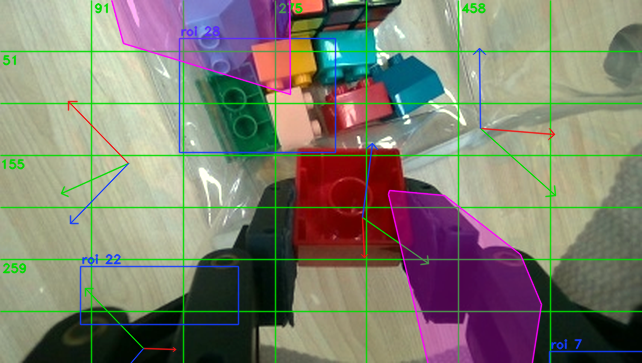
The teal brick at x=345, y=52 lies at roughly 18 centimeters from the camera.
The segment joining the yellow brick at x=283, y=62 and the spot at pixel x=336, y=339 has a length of 18 centimeters.
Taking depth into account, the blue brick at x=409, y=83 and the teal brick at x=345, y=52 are 4 centimeters apart.
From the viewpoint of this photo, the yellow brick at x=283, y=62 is 17 centimeters away.
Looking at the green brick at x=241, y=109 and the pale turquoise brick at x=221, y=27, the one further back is the green brick.
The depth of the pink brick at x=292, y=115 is 18 centimeters.
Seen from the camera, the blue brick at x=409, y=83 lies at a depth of 19 centimeters.
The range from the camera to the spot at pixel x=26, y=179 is 19 centimeters.
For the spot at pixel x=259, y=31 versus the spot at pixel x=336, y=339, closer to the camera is the spot at pixel x=259, y=31.
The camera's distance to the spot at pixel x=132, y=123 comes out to 19 centimeters.
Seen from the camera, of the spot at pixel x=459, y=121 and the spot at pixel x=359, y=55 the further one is the spot at pixel x=459, y=121.
